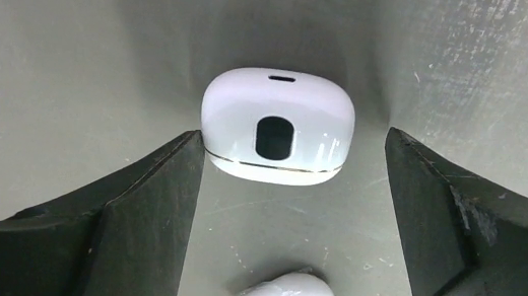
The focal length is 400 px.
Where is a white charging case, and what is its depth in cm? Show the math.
Pixel: (278, 126)
Endpoints: (201, 119), (352, 134)
Size in the image = √((352 − 201)² + (134 − 119)²) = 152 px
Physical size ≈ 5.1 cm
Depth = focal length × physical size ÷ size in the image = 400 × 5.1 ÷ 152 = 13.4 cm
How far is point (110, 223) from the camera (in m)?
0.078
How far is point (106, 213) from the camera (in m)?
0.077
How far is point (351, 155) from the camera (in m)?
0.165
